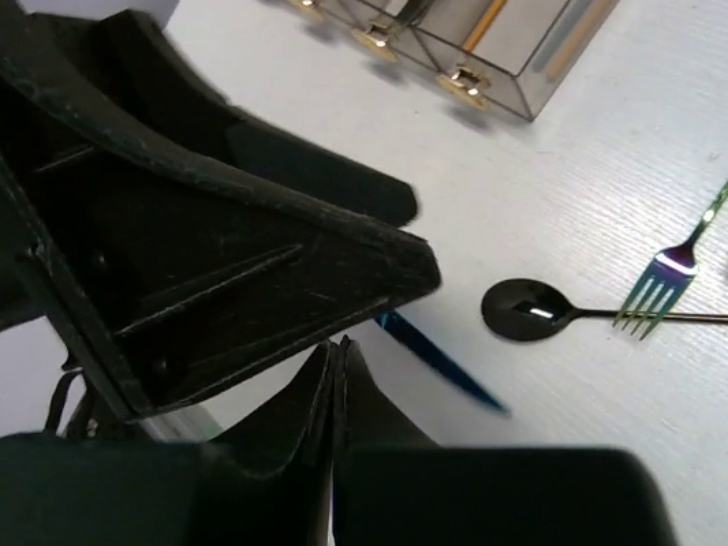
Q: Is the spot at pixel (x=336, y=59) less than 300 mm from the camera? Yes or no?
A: no
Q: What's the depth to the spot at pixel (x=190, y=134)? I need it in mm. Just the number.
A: 187
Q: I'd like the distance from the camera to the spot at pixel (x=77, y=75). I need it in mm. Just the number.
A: 118
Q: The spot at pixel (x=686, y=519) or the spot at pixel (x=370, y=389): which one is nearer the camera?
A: spot at pixel (x=370, y=389)
